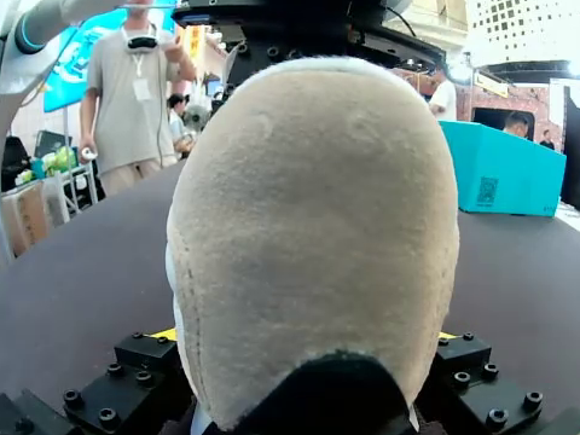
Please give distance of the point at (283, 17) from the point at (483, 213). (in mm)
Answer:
406 millimeters
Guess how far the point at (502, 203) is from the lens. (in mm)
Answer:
319 millimeters
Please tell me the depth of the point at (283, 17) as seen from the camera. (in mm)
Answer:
84 millimeters
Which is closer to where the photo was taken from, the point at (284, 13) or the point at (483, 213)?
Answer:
the point at (284, 13)
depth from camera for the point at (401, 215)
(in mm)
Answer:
45 millimeters
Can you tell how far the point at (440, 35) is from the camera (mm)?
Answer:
4206 millimeters
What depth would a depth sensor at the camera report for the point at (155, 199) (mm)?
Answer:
383 millimeters
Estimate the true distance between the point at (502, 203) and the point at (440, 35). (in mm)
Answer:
6758 millimeters
